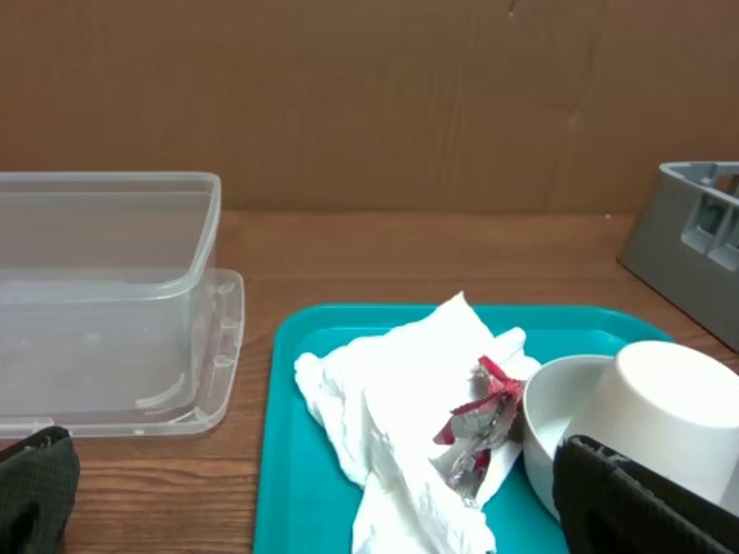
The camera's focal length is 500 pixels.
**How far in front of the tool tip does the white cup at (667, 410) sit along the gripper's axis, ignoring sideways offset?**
Approximately 9.8 cm.

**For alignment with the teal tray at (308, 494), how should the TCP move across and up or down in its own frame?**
Left 0.6 cm, down 15.1 cm.

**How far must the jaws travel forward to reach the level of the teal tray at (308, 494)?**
Approx. 12.0 cm.

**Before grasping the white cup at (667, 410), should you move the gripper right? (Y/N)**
Y

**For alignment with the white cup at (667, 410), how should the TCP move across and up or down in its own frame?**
Right 15.1 cm, down 7.4 cm.

